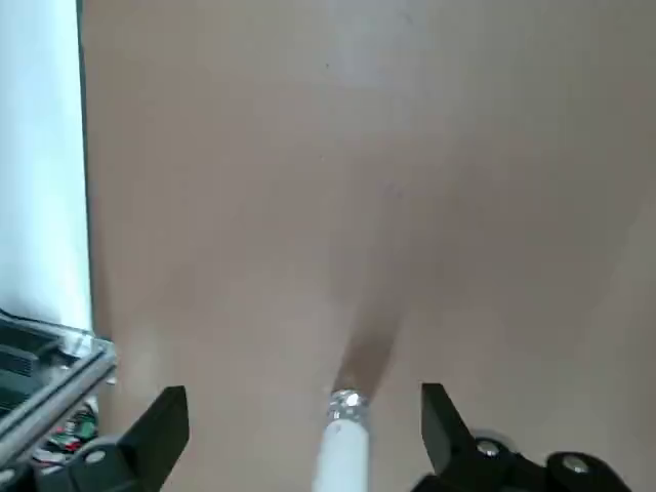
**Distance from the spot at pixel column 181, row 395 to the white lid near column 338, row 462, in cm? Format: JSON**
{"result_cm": 37.0}

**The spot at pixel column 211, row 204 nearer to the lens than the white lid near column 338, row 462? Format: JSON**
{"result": false}

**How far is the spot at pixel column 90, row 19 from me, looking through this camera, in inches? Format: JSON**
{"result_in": 18.4}

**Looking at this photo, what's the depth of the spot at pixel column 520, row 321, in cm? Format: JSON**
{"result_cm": 51.8}

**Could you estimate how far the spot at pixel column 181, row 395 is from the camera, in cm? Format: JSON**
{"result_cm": 14.0}

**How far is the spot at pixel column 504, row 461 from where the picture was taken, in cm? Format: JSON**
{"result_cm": 9.1}

